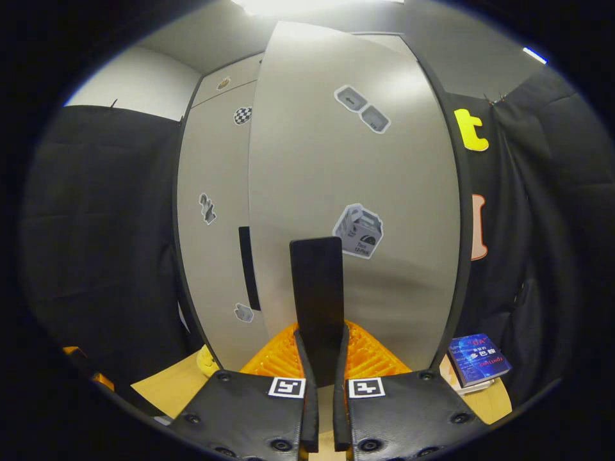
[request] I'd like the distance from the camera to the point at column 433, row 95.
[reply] Somewhere near 4.9 inches.
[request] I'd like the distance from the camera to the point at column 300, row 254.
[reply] Close to 4.6 inches.
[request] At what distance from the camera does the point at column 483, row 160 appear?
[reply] Somewhere near 16.9 inches.
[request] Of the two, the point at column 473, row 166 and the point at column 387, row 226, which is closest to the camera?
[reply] The point at column 387, row 226 is in front.
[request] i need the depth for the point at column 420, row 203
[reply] 5.3 inches.
